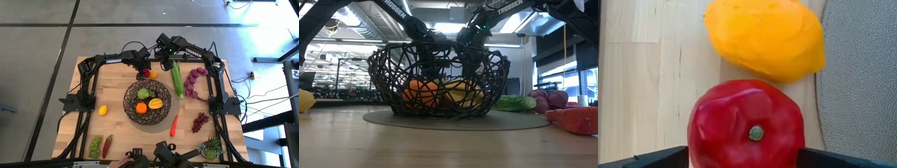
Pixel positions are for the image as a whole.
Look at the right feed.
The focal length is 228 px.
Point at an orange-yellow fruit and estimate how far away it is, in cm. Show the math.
Position in the image: (767, 32)
Edge pixels: (709, 37), (823, 37)
Size in the image = 823 - 709 = 114 px
Actual size ≈ 6.6 cm
Depth = focal length * actual size / size in the image = 228 * 6.6 / 114 = 13.2 cm
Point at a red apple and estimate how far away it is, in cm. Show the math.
Position in the image: (744, 138)
Edge pixels: (688, 141), (803, 134)
Size in the image = sqrt((803 - 688)^2 + (141 - 134)^2) = 115 px
Actual size ≈ 5.6 cm
Depth = focal length * actual size / size in the image = 228 * 5.6 / 115 = 11.1 cm
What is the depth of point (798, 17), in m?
0.125
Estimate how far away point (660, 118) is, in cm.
17.8
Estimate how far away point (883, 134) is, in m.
0.149
